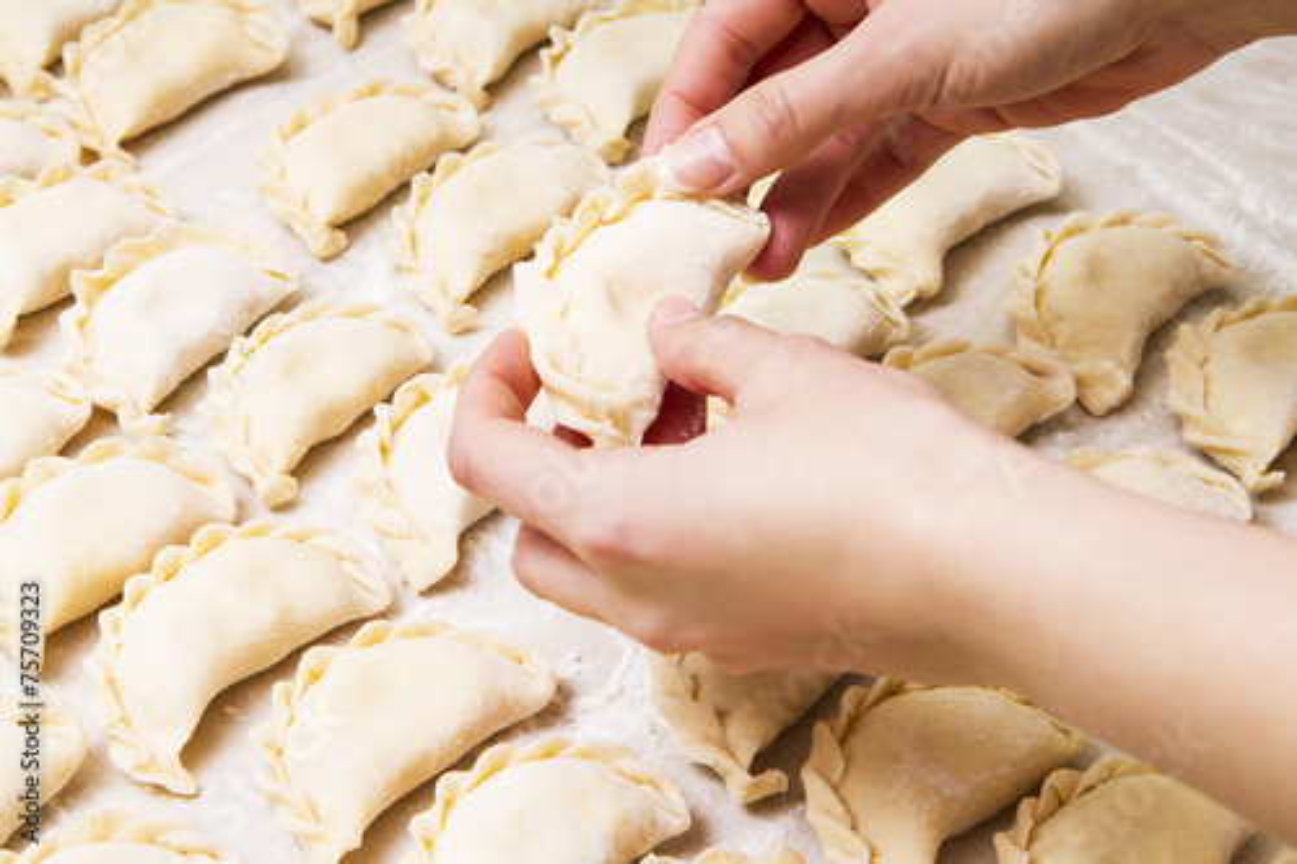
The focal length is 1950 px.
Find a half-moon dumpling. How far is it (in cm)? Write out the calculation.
Position in the image: (216, 631)
Edges: (102, 722), (338, 538)
Size in pixels = sqrt((338 - 102)^2 + (722 - 538)^2) = 299 px
Actual size: about 7.0 cm
Depth = focal length * actual size / size in pixels = 1950 * 7.0 / 299 = 45.7 cm
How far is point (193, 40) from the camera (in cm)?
57.5
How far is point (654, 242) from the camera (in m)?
0.414
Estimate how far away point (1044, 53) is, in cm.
42.7
